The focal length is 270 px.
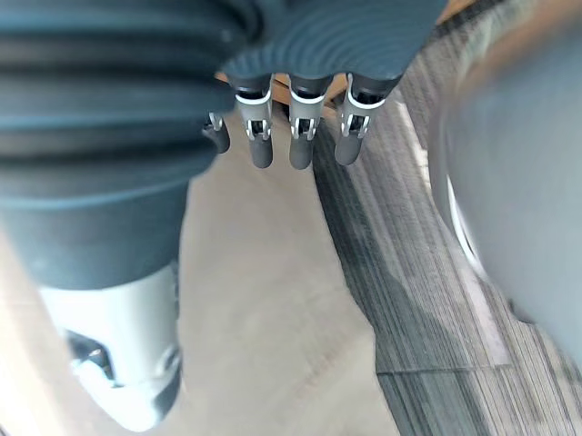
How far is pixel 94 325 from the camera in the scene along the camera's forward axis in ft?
0.207

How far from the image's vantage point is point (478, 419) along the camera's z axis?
1.983 ft

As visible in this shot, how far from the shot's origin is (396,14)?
0.063 meters

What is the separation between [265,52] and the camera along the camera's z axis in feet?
0.208

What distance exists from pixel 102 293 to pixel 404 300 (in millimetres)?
664

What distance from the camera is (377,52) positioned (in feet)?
0.242

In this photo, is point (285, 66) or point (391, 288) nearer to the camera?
point (285, 66)

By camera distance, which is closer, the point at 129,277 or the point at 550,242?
the point at 129,277

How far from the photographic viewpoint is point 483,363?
57.3cm

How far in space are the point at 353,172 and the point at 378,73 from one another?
0.570 meters

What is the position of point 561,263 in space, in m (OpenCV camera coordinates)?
(0.166, 0.021, 0.162)

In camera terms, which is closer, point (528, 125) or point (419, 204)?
point (528, 125)

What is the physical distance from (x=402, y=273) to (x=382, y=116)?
1.131 feet

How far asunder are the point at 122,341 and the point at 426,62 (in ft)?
2.148

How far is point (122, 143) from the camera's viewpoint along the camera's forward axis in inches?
1.96

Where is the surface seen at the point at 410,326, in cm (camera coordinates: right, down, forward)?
(29.2, 22.6, 63.0)

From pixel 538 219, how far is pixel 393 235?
0.452 m

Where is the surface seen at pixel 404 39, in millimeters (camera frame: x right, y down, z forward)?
(31, -49, 71)

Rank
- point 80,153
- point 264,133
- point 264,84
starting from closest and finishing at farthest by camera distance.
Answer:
point 80,153
point 264,84
point 264,133

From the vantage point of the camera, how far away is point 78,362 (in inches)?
2.63

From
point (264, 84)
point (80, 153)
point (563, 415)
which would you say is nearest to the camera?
point (80, 153)

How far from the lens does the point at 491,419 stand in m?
0.590
